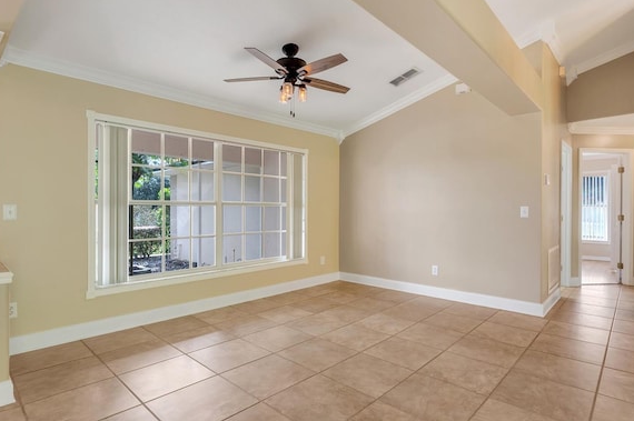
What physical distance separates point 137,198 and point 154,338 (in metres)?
1.51

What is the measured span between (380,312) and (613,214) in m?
4.87

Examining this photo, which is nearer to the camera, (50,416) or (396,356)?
(50,416)

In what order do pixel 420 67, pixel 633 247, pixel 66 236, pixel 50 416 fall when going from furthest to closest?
pixel 633 247, pixel 420 67, pixel 66 236, pixel 50 416

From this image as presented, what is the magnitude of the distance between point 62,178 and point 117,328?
5.09 feet

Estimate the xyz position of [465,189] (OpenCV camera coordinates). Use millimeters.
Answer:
(1963, -278, 4350)

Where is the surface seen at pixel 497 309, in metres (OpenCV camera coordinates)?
(2.23, 1.22, 4.02)

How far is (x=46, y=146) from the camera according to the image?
10.2 feet

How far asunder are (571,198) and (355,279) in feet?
12.2

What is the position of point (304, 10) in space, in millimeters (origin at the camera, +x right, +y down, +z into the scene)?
(-101, -1652, 2791)

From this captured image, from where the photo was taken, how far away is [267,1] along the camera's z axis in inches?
104

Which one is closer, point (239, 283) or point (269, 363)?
point (269, 363)

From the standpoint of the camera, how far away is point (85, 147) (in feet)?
10.9

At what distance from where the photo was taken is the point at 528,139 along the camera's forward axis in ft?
12.5

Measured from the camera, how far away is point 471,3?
212cm

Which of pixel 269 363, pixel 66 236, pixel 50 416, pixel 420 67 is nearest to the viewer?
pixel 50 416

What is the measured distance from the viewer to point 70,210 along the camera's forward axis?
3.24 meters

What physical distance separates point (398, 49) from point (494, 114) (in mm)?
1519

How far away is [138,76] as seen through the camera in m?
3.49

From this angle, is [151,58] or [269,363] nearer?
[269,363]

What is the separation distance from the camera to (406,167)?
498 cm

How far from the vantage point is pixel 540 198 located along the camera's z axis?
12.2 feet

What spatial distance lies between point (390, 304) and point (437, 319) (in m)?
0.71
